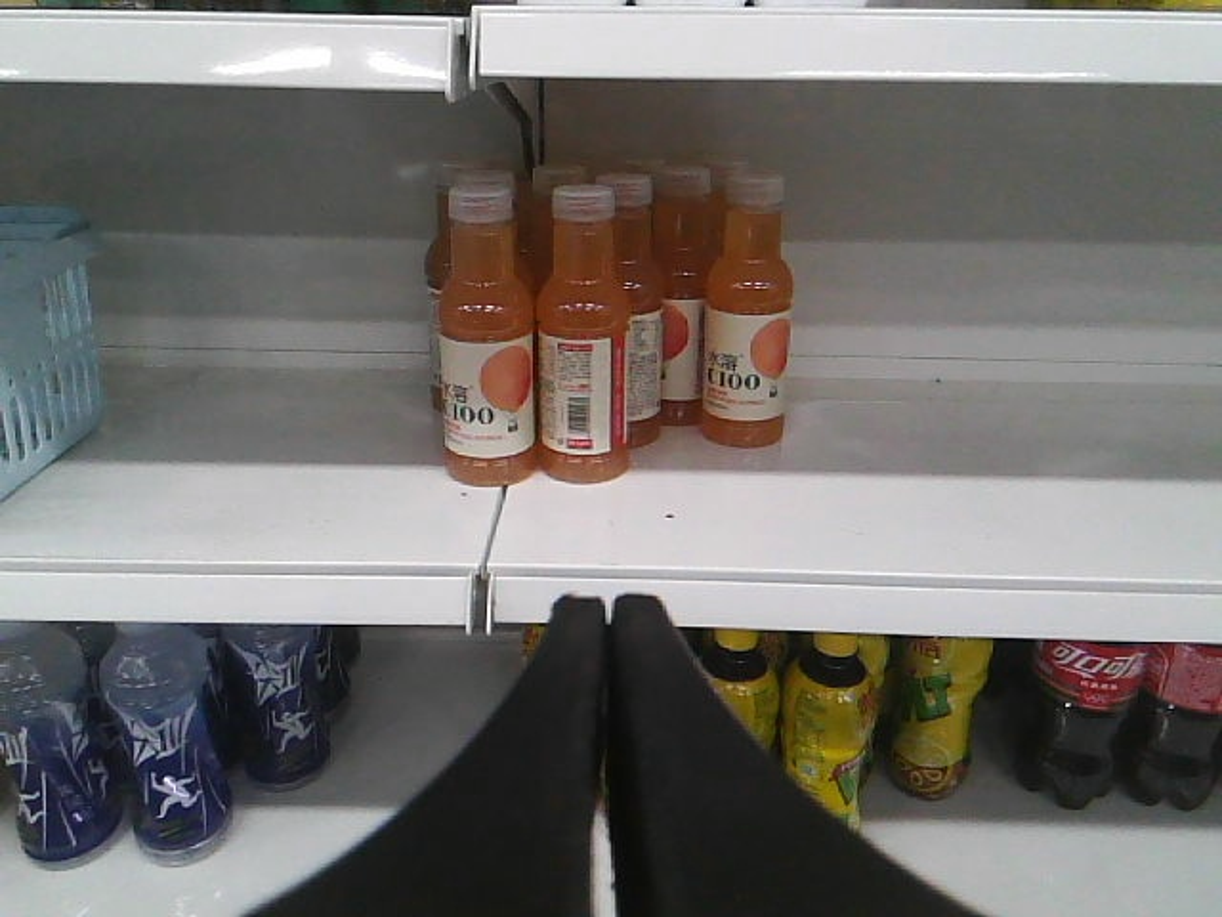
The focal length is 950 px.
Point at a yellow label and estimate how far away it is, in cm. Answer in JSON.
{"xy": [944, 669], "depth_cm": 73.1}
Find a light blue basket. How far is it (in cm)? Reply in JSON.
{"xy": [48, 348], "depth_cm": 64.6}
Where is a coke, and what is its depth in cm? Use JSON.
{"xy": [1089, 682], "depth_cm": 72.5}
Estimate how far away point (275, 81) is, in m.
0.432
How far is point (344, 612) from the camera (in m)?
0.549
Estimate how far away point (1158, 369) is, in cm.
84.3
